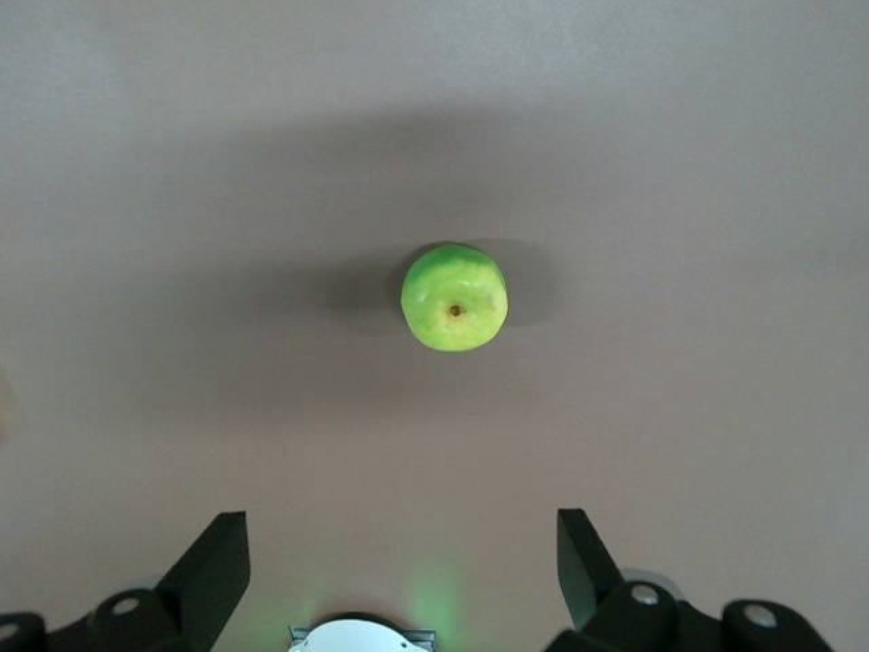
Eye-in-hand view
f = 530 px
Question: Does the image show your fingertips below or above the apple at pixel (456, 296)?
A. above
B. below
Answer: B. below

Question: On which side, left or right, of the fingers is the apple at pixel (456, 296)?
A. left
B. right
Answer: B. right

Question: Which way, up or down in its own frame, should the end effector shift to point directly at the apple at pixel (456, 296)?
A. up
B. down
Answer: A. up

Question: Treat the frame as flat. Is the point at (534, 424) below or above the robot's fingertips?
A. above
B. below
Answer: A. above

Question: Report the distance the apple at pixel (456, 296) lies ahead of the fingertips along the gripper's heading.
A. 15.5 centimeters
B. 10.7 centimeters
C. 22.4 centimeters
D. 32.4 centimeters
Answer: C. 22.4 centimeters

